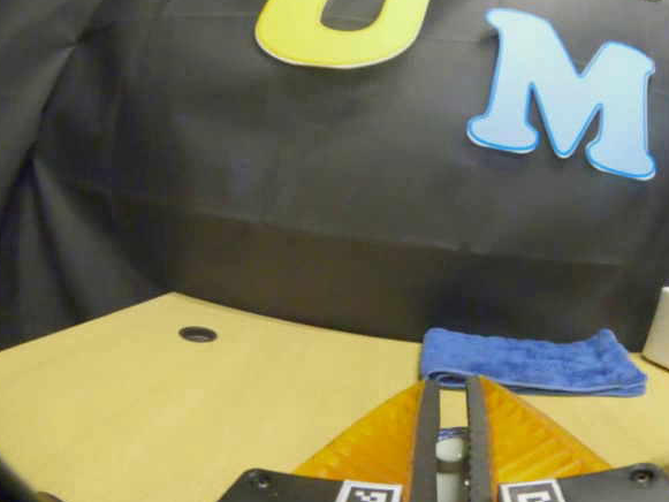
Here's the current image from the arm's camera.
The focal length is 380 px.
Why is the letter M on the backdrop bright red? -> The letter M isn't red; it's light blue with a darker blue edge.
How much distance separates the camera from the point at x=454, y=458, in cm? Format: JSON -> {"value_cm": 8.0}
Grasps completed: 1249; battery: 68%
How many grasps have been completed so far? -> 1249 grasps have been completed so far.
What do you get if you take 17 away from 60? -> 43
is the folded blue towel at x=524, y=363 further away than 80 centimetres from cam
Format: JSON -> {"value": false}
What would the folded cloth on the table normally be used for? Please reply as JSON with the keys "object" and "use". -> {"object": "towel", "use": "drying or wiping things"}
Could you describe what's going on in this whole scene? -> A gripper with orange fingers reaches over a light wooden table, with a folded blue cloth lying towards the back and a white object partly visible at the right edge. Behind the table hangs a black cloth backdrop with large colourful cut-out letters on it.
